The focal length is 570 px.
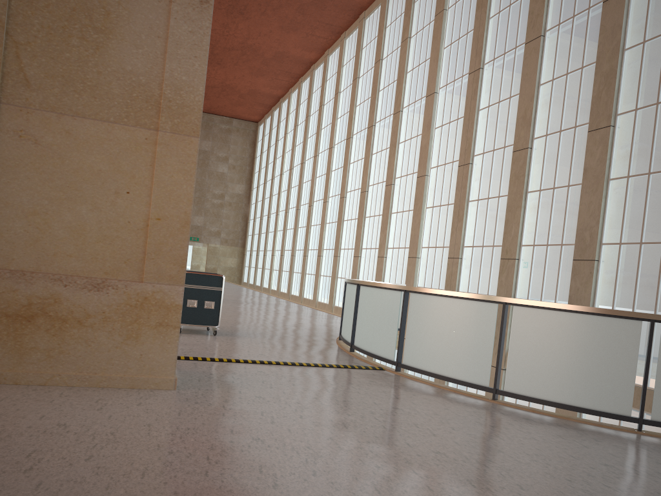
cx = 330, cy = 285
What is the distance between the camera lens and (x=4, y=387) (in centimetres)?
710

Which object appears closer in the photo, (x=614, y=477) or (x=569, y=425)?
(x=614, y=477)

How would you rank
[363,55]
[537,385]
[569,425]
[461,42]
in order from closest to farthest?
1. [569,425]
2. [537,385]
3. [461,42]
4. [363,55]

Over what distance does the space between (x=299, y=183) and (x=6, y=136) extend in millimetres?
36555

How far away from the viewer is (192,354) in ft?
36.5

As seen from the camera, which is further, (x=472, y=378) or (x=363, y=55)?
(x=363, y=55)

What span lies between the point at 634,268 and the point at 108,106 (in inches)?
482

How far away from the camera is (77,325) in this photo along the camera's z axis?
754cm

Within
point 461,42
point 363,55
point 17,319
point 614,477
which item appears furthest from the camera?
point 363,55

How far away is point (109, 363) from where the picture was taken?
7689 millimetres

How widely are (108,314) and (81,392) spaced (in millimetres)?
1065

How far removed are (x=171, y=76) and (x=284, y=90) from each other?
4426cm

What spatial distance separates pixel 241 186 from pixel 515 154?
153 feet

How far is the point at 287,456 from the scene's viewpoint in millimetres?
5638

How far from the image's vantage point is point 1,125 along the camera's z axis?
7159 mm

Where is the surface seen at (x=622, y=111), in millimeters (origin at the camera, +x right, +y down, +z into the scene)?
(7497, -4466, 14662)

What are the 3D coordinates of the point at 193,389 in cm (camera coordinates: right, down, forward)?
(-195, 148, 816)

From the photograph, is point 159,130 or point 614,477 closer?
point 614,477

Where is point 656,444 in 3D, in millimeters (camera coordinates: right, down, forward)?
(4457, 2177, 7817)

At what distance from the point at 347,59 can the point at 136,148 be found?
31.0 metres

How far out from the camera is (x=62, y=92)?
7359 millimetres

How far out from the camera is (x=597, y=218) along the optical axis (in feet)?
49.0

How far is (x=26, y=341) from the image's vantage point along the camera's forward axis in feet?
24.1
